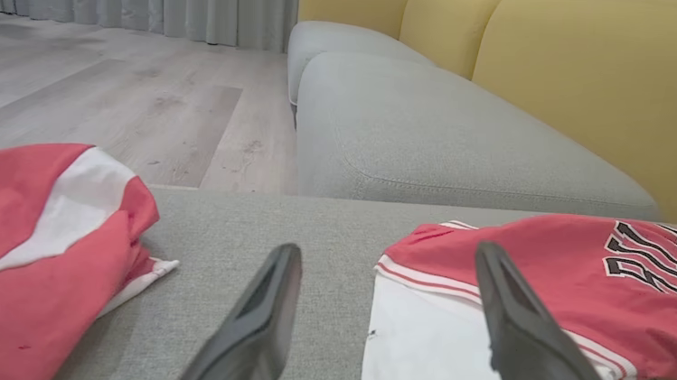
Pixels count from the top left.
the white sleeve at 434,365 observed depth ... 8.3 in
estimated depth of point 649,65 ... 31.2 in
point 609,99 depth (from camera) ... 34.7 in
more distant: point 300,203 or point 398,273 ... point 300,203
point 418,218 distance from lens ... 15.2 in
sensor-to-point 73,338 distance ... 7.4 in
